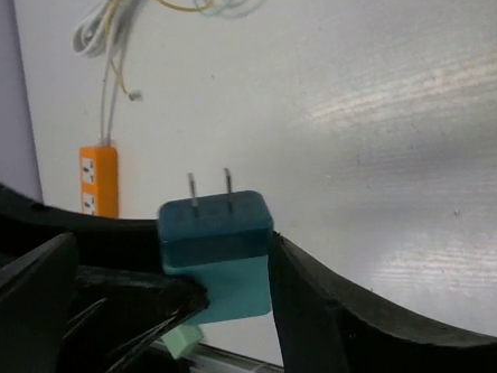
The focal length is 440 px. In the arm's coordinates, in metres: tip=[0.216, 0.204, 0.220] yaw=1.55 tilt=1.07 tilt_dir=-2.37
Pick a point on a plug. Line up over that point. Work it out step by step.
Plug: pixel (215, 238)
Spot straight below the gripper: (449, 177)
Offset right in the picture ≈ 0.009 m (measured parallel to the ground, though from here the point appears left of the landing spot)
Offset up in the picture ≈ 0.002 m
Picture right, in the arm's axes = (cos(yaw), sin(yaw)) = (cos(1.55), sin(1.55)) = (0.021, 1.000)
Picture up, in the arm's axes = (-sin(yaw), cos(yaw)) = (-1.000, 0.021)
Move = offset right × picture right + offset up × picture up = 0.009 × (0.021, 1.000) + 0.002 × (-1.000, 0.021) = (-0.002, 0.009) m
Goal = tip + move = (0.216, 0.204) + (-0.002, 0.009) = (0.214, 0.213) m
Length of the move = √((-0.002)² + 0.009²) = 0.009 m
Lined up already (within 0.02 m)? 0.009 < 0.02, so yes
